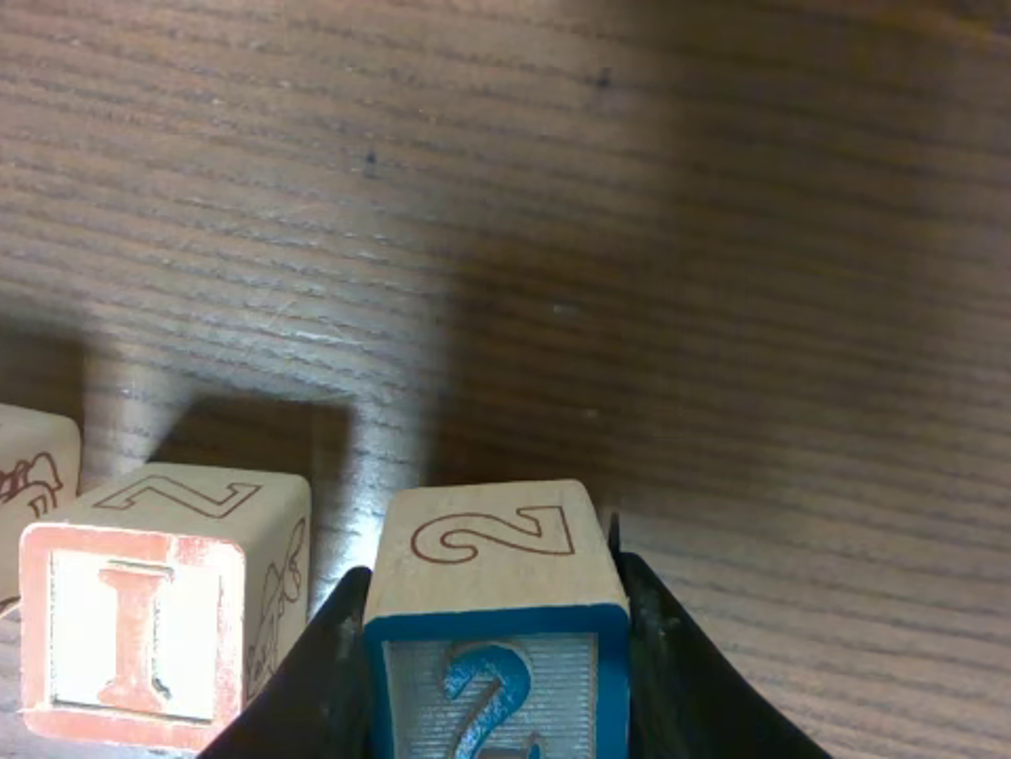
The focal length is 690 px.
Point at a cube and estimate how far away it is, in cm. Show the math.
Location: (498, 620)
Edges: (365, 619), (628, 619)
Size in the image = 628 - 365 = 263 px
Actual size ≈ 2.9 cm
Depth = focal length * actual size / size in the image = 690 * 2.9 / 263 = 7.6 cm
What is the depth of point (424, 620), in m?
0.074
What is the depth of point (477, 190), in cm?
10.9
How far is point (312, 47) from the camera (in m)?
0.107
